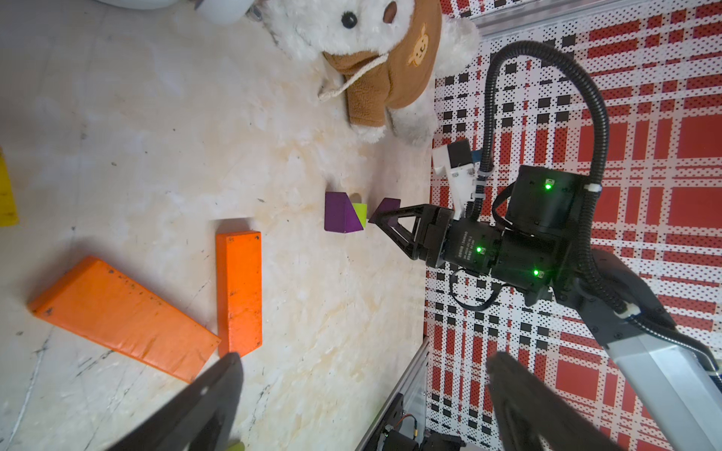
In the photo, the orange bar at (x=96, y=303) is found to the left of the gripper.
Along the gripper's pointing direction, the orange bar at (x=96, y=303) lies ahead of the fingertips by 3.2 cm.
